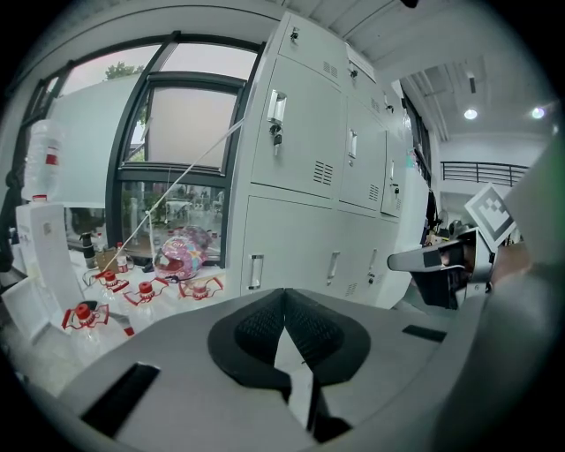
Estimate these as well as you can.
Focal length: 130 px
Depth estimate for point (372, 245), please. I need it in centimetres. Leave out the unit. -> 60.9
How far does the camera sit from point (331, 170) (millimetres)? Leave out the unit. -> 412
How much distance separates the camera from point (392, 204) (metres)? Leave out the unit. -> 0.628
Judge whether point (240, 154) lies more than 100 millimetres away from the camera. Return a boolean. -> true
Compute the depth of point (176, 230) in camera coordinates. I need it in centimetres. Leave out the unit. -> 93.4
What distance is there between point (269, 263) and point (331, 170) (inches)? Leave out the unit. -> 14.1
